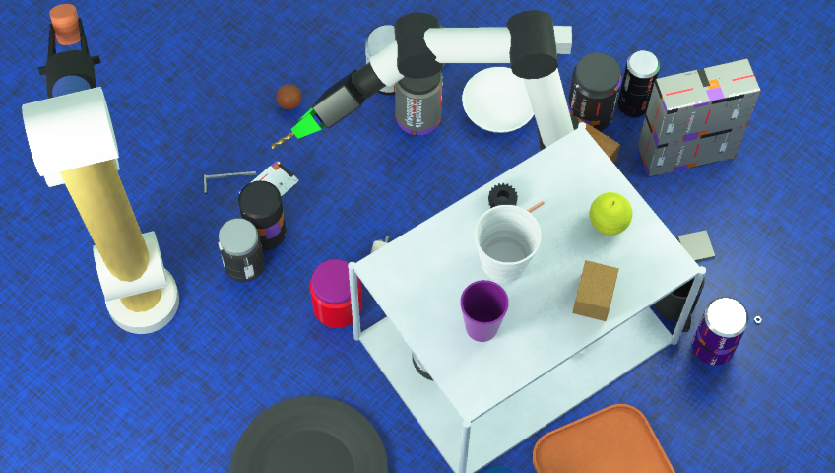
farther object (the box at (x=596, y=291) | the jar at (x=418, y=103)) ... The jar
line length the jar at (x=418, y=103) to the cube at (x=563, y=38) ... 0.31 meters
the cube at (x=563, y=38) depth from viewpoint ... 2.70 meters
